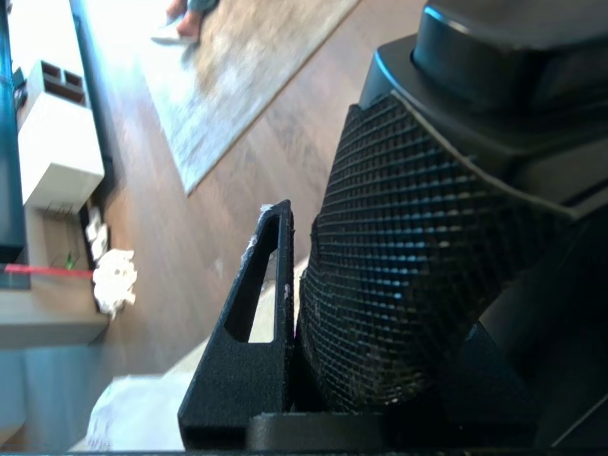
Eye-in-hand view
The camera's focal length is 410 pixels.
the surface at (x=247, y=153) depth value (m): 1.87
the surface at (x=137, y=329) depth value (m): 2.19
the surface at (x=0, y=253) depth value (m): 2.20
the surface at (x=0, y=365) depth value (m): 2.88
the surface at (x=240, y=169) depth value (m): 1.88
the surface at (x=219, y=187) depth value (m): 1.96
